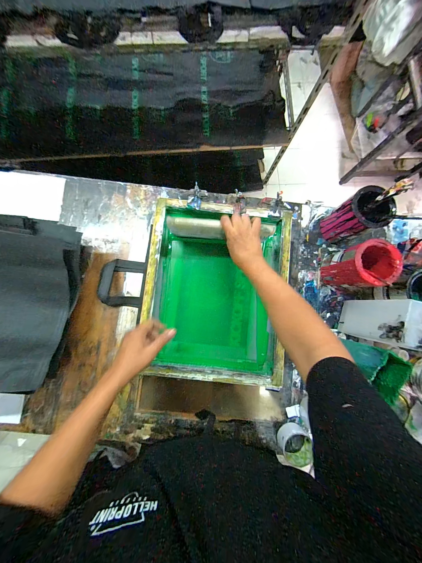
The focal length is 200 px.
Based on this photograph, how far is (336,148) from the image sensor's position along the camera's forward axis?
63.41 inches

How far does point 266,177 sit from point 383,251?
1.229 m

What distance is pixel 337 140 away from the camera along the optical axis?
159.0 cm

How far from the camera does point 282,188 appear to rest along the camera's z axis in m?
1.636

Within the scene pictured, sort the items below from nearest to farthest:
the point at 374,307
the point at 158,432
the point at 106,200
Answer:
the point at 374,307, the point at 158,432, the point at 106,200

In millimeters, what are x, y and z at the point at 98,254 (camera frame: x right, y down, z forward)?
(-337, -80, 592)

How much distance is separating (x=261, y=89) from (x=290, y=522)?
1689 mm

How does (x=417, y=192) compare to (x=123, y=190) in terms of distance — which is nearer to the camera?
(x=123, y=190)

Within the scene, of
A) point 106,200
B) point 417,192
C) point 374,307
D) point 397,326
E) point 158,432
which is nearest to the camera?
point 397,326

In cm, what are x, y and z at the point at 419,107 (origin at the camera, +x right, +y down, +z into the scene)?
(107.1, -89.5, 101.4)

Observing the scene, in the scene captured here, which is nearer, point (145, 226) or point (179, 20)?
point (145, 226)

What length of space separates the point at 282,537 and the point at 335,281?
23.63 inches

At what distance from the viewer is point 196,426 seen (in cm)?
54.6

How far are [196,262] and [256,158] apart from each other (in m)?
1.408

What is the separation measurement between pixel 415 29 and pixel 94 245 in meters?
2.022

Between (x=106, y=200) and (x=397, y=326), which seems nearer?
(x=397, y=326)

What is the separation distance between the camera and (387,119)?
1382 mm

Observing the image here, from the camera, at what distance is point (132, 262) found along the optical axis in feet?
1.973

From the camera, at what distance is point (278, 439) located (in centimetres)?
54.1

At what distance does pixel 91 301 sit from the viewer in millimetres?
583

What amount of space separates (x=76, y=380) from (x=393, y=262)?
87.6 cm

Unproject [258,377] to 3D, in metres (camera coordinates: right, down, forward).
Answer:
(0.129, 0.261, 0.538)

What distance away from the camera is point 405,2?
1.026 meters
